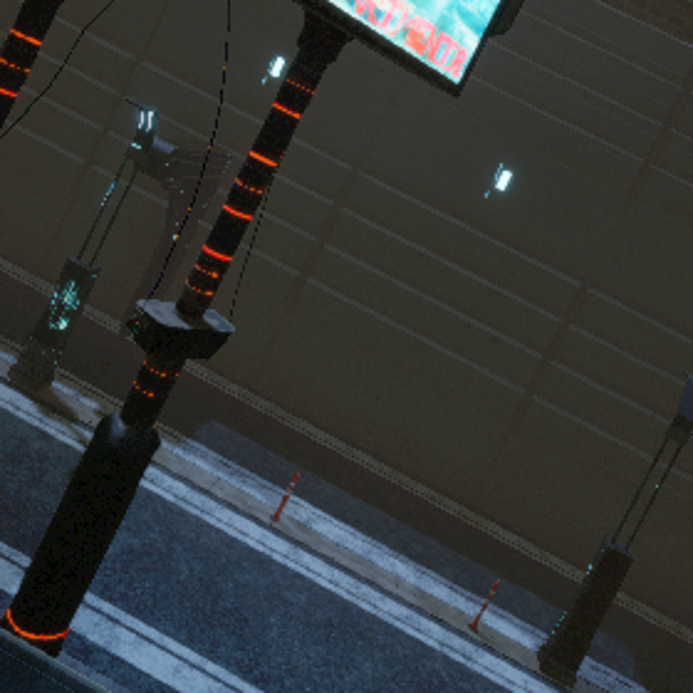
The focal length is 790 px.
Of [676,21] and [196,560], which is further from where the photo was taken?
[676,21]

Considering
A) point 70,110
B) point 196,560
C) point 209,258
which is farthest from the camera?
point 70,110

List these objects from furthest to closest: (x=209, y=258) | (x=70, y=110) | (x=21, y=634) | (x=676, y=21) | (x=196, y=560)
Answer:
(x=70, y=110) > (x=676, y=21) > (x=196, y=560) > (x=21, y=634) > (x=209, y=258)

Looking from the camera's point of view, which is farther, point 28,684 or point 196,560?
point 196,560

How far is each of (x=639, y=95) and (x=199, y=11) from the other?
35.0 feet

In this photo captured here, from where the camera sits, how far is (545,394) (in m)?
18.6

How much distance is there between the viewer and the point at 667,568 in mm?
19134

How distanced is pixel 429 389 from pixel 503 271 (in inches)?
133

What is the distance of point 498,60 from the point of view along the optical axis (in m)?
17.1

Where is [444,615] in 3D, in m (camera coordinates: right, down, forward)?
(1.81, 4.50, 15.07)

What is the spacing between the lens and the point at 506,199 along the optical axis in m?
18.0

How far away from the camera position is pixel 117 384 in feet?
56.8

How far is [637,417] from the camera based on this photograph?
18.3 meters

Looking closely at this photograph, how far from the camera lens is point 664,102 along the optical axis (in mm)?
16587

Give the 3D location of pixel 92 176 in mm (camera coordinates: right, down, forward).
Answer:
(-6116, -4263, 19567)

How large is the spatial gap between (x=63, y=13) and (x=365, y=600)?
15250 mm

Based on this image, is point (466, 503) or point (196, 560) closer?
point (196, 560)

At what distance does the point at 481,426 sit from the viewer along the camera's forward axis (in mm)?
19260

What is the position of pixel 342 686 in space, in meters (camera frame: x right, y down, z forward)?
(0.04, 4.54, 12.35)

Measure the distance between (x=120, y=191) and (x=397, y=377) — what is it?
807 centimetres

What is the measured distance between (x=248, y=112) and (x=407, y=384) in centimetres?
761

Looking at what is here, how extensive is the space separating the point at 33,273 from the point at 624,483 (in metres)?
15.2

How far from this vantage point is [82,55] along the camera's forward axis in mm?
18967
